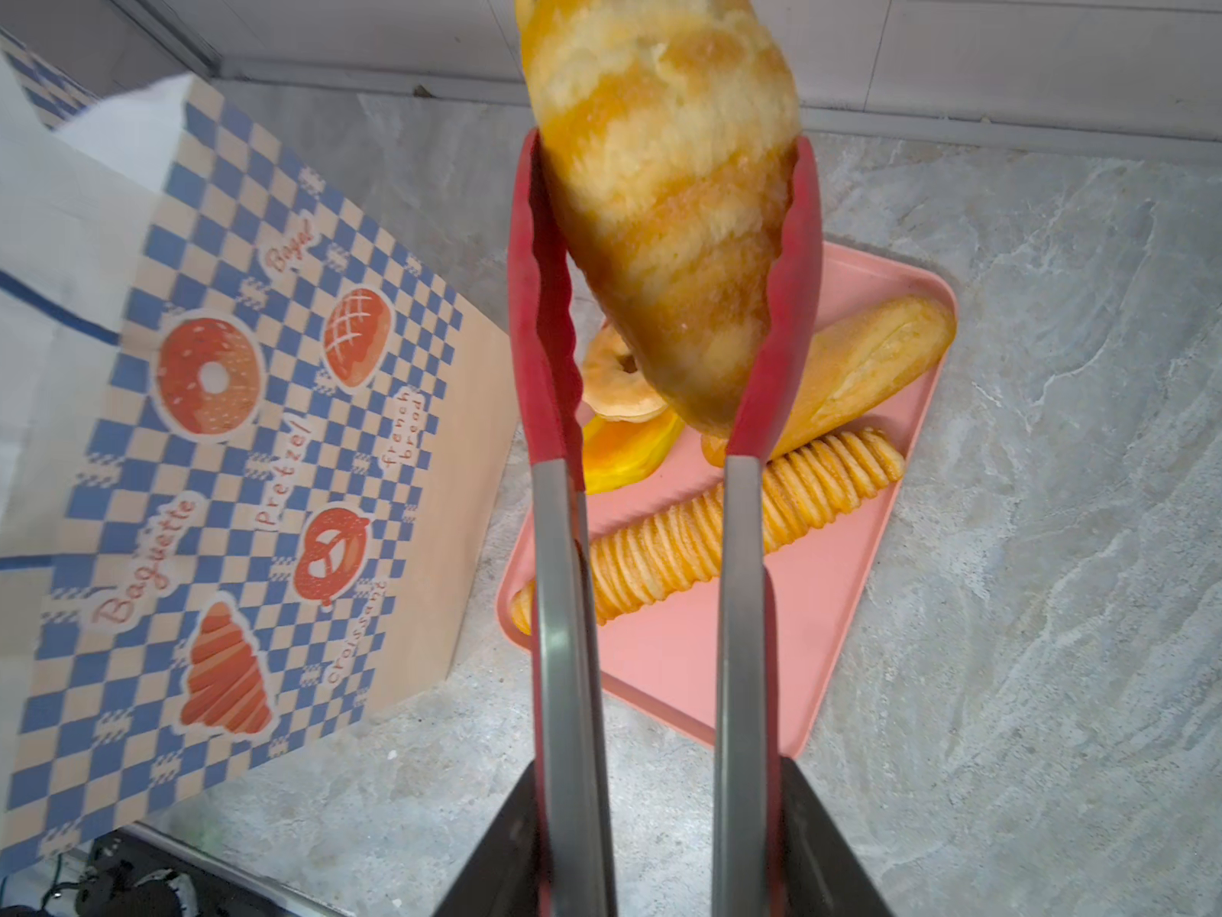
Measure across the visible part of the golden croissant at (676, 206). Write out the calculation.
Real size ≈ 5.0 cm
Edges: (562, 231), (790, 182)
Apparent size = √((790 − 562)² + (231 − 182)²) = 233 px
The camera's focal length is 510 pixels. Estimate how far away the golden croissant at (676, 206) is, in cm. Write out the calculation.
Distance from the camera = focal length × real size / apparent size = 510 × 5.0 / 233 = 10.9 cm
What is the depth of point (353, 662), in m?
0.325
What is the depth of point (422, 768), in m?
0.443
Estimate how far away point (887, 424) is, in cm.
40.2
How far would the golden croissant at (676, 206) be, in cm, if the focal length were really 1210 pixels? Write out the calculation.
Distance from the camera = focal length × real size / apparent size = 1210 × 5.0 / 233 = 26.0 cm
